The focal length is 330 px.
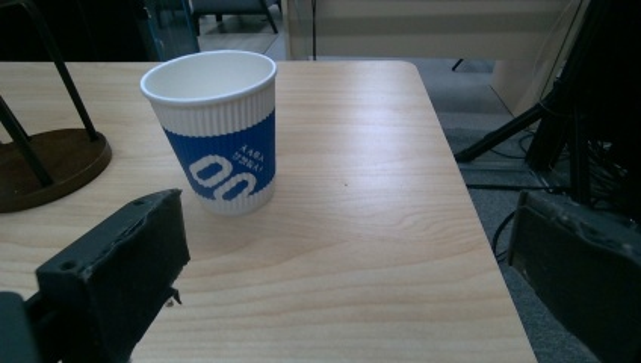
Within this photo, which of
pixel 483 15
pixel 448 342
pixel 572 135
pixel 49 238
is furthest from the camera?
pixel 483 15

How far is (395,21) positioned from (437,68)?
3.204ft

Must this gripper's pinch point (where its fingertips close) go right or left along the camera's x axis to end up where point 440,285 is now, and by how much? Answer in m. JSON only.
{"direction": "right", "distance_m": 0.059}

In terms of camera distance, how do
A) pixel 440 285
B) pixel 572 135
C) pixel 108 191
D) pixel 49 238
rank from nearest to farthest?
pixel 440 285, pixel 49 238, pixel 108 191, pixel 572 135

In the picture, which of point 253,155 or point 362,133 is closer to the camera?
point 253,155

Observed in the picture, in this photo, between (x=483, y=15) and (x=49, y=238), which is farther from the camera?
(x=483, y=15)

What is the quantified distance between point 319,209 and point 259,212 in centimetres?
4.3

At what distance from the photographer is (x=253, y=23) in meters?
3.458

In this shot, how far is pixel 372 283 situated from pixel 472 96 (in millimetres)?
1987

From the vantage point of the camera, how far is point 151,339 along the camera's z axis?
162 mm

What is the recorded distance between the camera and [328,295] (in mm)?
179

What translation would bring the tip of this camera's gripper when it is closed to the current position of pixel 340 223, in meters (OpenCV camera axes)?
(0.006, 0.019, 0.109)

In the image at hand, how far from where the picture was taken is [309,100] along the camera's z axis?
37.2 centimetres

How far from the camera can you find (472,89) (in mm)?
1952

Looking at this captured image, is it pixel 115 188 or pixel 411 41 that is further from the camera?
pixel 411 41

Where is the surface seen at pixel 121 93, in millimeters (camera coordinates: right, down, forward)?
(-247, -112, 408)

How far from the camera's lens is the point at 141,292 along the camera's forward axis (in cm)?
7.0

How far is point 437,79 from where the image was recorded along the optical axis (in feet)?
6.859

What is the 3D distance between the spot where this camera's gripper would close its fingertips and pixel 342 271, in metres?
0.090

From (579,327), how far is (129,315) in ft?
0.302

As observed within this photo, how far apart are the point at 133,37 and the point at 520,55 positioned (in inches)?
65.43

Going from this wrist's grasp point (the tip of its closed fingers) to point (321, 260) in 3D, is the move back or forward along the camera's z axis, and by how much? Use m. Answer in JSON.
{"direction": "forward", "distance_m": 0.084}

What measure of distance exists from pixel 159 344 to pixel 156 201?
0.379ft

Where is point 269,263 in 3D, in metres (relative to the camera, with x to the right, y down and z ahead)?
(-0.029, 0.049, 0.196)

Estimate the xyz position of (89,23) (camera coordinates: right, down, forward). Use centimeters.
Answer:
(-86.6, -60.1, 123.1)

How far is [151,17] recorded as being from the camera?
150.5 centimetres

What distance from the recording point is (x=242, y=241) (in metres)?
0.211
